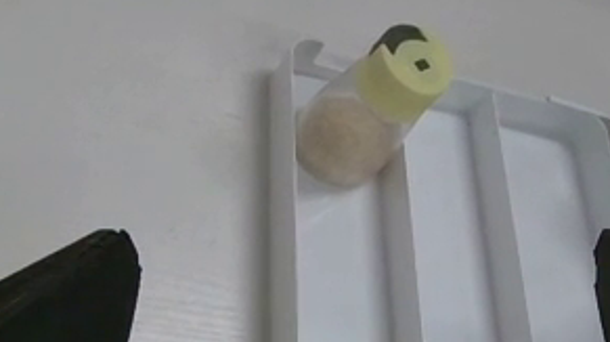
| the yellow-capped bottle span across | 0.051 metres. |
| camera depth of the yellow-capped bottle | 0.446 metres. |
